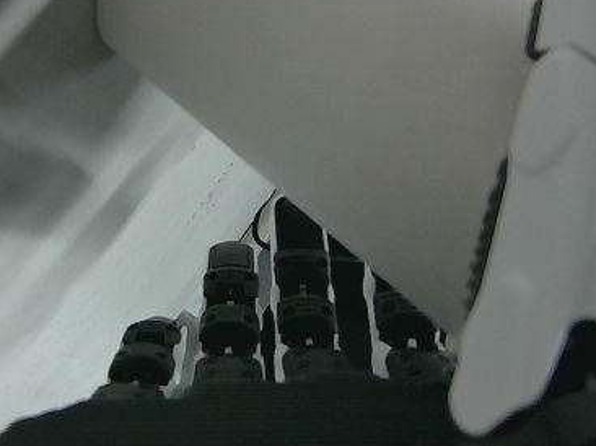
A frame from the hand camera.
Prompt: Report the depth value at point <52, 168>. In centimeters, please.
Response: around 19.3 cm

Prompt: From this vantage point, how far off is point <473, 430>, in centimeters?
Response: around 8.1 cm

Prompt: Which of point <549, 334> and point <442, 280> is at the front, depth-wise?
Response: point <549, 334>

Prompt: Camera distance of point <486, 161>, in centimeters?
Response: around 11.1 cm

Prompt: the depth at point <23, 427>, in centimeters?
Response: around 9.8 cm

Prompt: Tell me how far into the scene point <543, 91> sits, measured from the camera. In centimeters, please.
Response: around 8.1 cm

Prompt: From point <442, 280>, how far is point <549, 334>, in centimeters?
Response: around 4.5 cm

